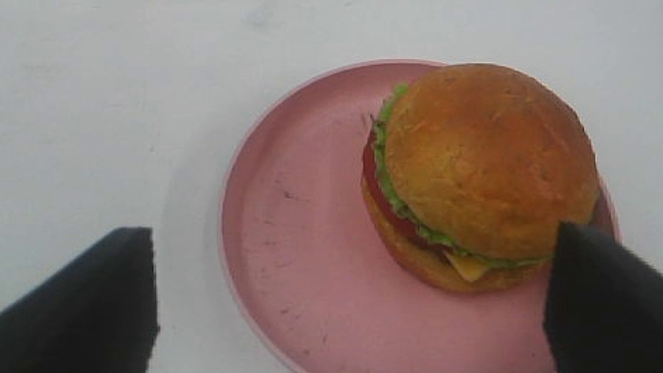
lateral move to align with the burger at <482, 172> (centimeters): right 6.0
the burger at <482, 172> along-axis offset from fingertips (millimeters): 174
